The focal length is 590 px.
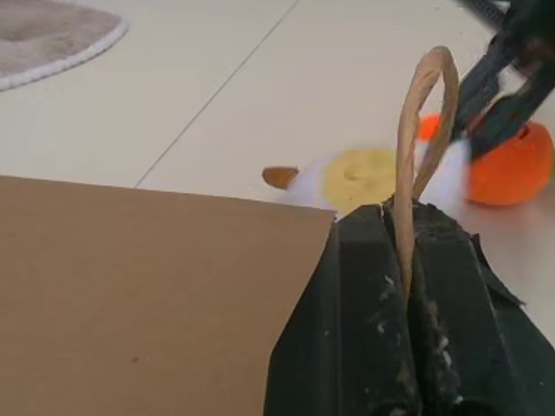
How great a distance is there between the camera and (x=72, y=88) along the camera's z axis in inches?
19.79

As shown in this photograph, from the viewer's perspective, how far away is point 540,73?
235 mm

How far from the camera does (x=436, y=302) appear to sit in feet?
0.208

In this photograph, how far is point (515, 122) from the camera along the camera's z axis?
0.823 feet

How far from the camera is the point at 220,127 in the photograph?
1.415 ft

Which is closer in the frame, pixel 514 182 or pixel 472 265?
pixel 472 265

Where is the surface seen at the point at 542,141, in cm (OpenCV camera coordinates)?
(14.2, -3.5, 30.1)

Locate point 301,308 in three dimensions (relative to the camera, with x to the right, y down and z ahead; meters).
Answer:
(0.003, 0.012, 0.069)

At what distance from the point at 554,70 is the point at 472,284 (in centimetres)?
19.8

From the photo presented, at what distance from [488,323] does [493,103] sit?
223mm

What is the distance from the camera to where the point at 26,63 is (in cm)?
52.4

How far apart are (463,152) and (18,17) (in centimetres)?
48.4

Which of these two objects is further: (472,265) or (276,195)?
(276,195)

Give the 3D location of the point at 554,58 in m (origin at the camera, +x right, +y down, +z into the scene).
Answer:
(0.110, -0.060, 0.221)

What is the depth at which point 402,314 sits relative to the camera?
0.062 m

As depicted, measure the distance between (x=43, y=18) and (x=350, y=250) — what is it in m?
0.590

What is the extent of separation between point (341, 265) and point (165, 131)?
38.1 cm

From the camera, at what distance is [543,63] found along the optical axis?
22.8cm

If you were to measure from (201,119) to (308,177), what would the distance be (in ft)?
0.579

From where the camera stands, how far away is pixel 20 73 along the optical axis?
0.514 meters
